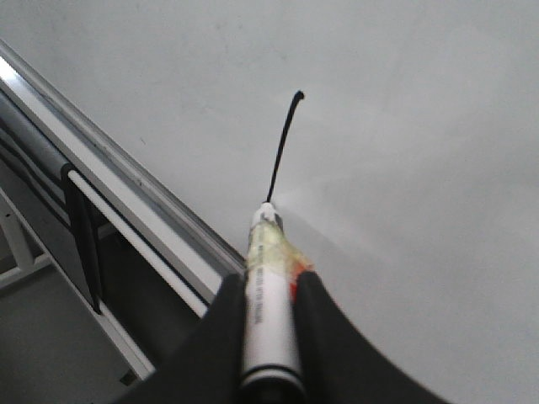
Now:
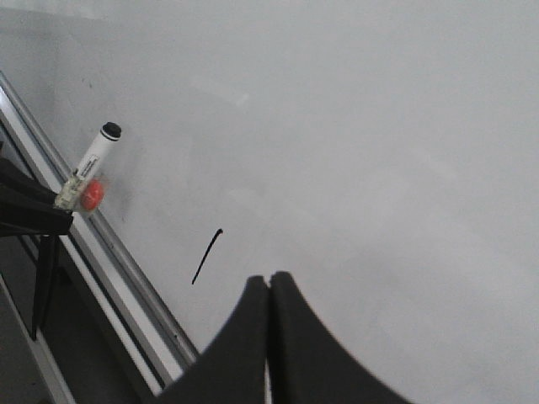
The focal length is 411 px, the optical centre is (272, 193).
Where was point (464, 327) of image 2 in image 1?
out of view
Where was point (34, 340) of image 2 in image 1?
[100, 313]
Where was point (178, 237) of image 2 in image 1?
[229, 133]
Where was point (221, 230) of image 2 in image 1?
[302, 88]
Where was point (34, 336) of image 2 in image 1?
[98, 309]
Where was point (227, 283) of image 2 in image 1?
[332, 183]
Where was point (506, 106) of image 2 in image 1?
out of view
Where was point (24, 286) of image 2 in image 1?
[70, 258]
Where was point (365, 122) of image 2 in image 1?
out of view
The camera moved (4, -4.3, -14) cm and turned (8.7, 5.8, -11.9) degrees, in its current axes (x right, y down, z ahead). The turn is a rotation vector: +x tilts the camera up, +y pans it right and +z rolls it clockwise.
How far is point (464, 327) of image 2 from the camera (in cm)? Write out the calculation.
Match in image 1: out of view, so can't triangulate
Depth ≈ 19.7 cm
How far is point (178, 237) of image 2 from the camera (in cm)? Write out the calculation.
Match in image 1: (229, 133)
Lens distortion: small
Corrected for the turn = (229, 133) rotated by (-8.7, -5.8, 11.9) degrees = (194, 183)
Disparity in y = 183 − 237 = -54 px
Pixels from centre = 183 − 193 = -10 px
Depth = (focal length × move down − pixels from centre × move ahead) / disparity = (411 × (-4.3) − (-10) × (-14)) / (-54) = (-1767.3 − 140) / (-54) = -1907.3 / (-54) = 35.3 cm
